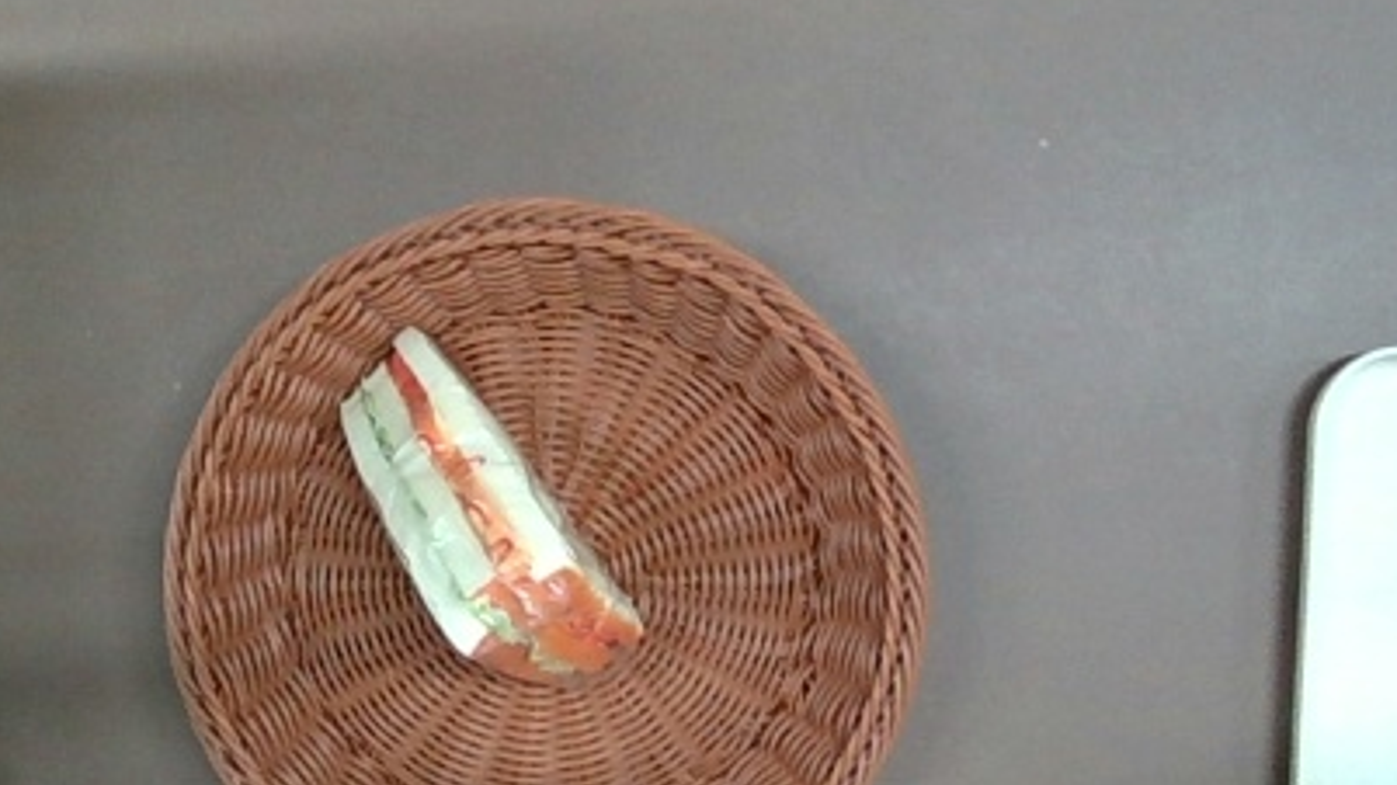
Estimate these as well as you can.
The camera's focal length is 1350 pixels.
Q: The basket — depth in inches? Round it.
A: 22 inches
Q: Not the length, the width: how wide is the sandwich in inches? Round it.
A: 2 inches
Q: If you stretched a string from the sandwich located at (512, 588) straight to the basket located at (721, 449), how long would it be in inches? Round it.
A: 6 inches
